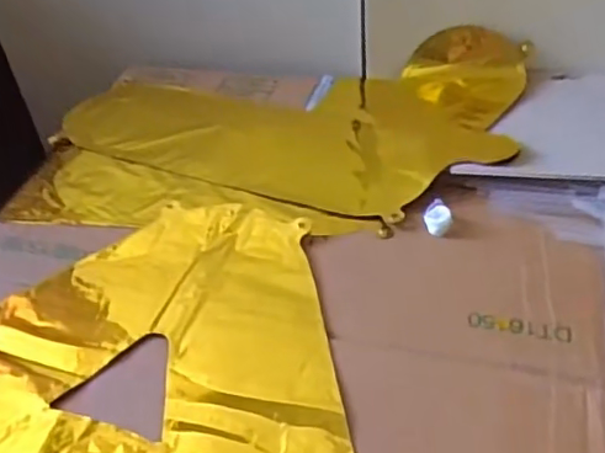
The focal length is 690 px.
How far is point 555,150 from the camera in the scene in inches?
21.77

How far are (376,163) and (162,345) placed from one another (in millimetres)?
240

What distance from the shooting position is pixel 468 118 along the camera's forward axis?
604mm

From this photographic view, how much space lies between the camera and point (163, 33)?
104.1 cm

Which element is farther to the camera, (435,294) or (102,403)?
(435,294)

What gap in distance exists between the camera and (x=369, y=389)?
412 millimetres

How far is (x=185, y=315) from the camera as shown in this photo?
46.7 cm

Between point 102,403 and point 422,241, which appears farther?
point 422,241

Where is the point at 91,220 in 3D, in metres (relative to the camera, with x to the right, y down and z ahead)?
(-0.173, -0.005, 0.567)

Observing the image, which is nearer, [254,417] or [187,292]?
[254,417]

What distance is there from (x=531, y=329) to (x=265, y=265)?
0.185 metres

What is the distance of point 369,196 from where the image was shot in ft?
1.797

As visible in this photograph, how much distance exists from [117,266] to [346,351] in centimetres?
18.9

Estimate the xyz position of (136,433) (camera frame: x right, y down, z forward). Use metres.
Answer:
(-0.097, 0.121, 0.404)

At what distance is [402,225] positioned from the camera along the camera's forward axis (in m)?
0.521

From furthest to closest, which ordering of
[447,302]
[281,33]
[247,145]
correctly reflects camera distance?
[281,33] > [247,145] > [447,302]

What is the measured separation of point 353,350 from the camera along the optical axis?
436mm

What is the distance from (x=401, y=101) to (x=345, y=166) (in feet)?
0.394

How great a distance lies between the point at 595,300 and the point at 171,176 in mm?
350

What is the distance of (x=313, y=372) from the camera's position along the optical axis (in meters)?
0.427

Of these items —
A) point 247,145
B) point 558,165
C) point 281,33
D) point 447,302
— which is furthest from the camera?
point 281,33

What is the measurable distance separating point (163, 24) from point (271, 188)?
0.570 meters

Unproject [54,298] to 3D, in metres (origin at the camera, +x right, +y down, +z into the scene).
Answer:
(-0.178, 0.052, 0.497)
